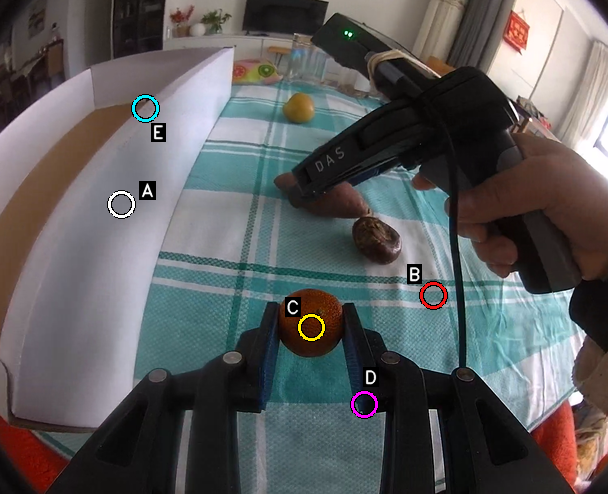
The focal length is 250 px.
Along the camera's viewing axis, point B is 20 cm out.
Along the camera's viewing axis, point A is 11 cm out.
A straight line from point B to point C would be 15 cm long.
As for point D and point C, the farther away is point C.
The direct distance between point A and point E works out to 7 cm.
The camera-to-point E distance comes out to 12 cm.
